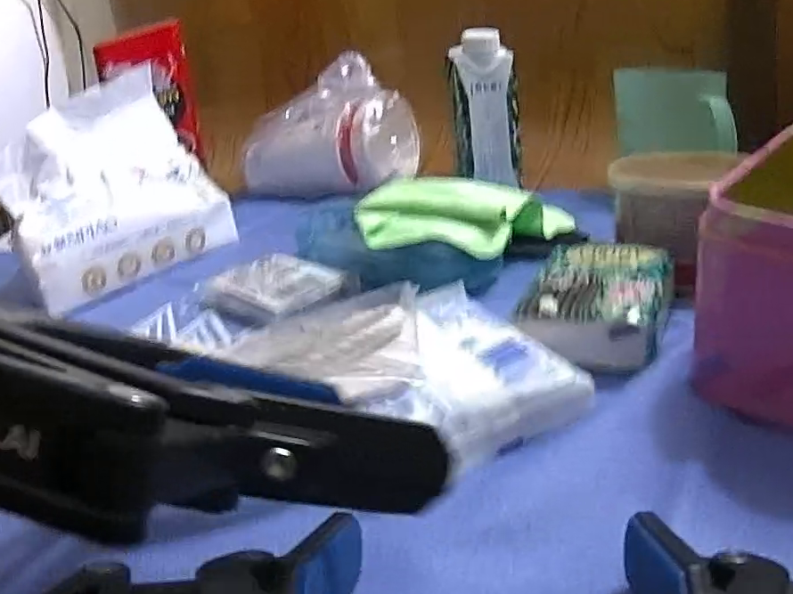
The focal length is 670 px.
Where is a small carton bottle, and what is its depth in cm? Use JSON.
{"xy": [486, 105], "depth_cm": 44.9}
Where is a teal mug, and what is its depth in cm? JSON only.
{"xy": [670, 109], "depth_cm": 39.3}
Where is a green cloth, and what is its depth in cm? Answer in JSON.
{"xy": [455, 211], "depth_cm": 31.6}
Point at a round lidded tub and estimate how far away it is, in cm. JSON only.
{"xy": [665, 194], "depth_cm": 27.9}
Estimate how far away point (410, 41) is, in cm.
54.8
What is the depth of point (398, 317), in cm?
26.2
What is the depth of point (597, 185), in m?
0.506
